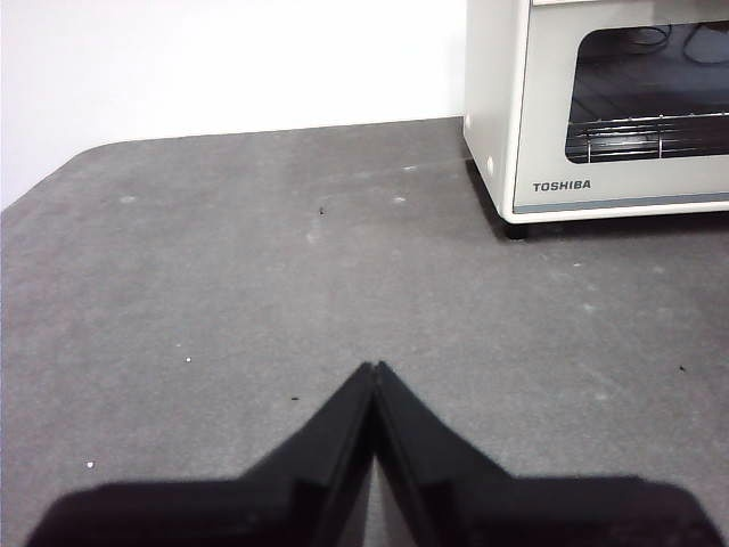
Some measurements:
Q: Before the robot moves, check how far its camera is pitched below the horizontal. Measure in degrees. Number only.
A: 32
